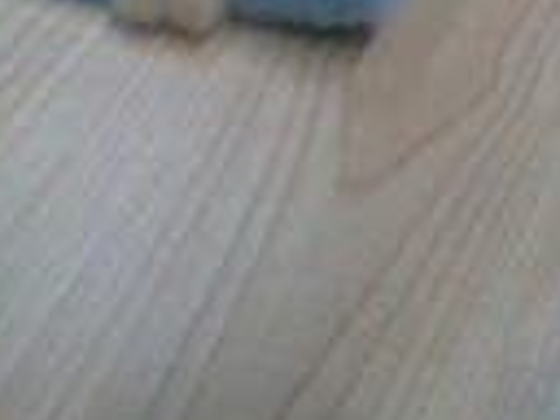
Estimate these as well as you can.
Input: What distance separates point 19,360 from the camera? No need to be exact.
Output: About 13 cm from the camera.
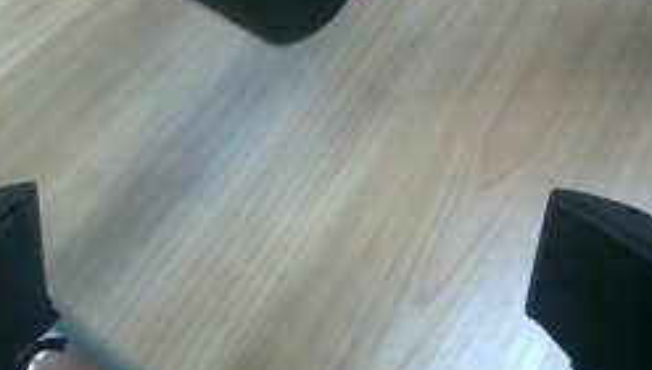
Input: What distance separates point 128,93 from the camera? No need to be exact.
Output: About 25 cm from the camera.
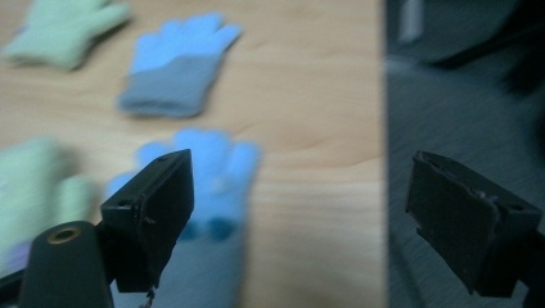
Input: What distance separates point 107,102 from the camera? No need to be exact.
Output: About 21 cm from the camera.
